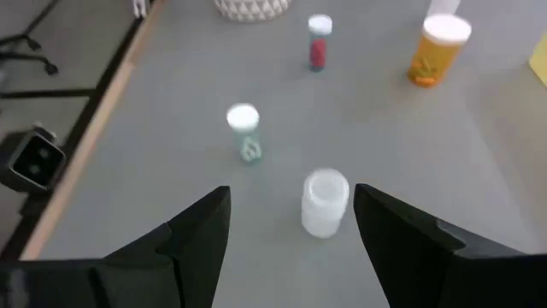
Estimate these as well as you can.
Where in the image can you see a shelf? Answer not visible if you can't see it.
not visible

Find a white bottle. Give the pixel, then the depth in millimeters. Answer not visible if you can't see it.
x=325, y=203, 183 millimeters

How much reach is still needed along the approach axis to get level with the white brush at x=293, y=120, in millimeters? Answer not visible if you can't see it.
not visible

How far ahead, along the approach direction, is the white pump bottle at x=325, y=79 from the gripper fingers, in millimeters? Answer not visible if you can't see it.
not visible

